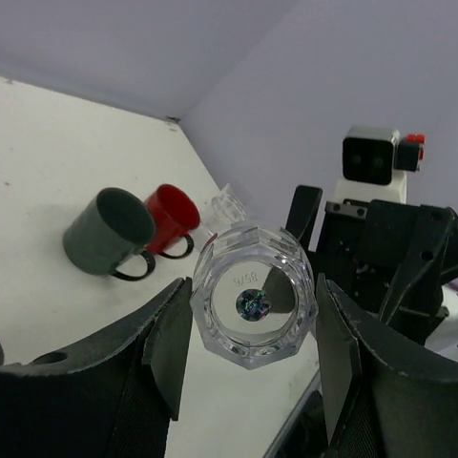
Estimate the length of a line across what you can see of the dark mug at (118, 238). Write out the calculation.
Actual span ≈ 11.4 cm
Opposite edges: (88, 273), (146, 208)
Span in the image = √((146 - 88)² + (273 - 208)²) = 87 px
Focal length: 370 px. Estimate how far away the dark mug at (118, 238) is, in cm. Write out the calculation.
Depth = focal length · actual span / span in the image = 370 · 11.4 / 87 = 48.5 cm
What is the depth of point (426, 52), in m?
0.788
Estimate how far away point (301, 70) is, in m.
0.898
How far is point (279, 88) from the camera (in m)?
0.924
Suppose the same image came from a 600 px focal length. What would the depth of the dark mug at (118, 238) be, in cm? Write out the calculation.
Depth = focal length · actual span / span in the image = 600 · 11.4 / 87 = 78.6 cm
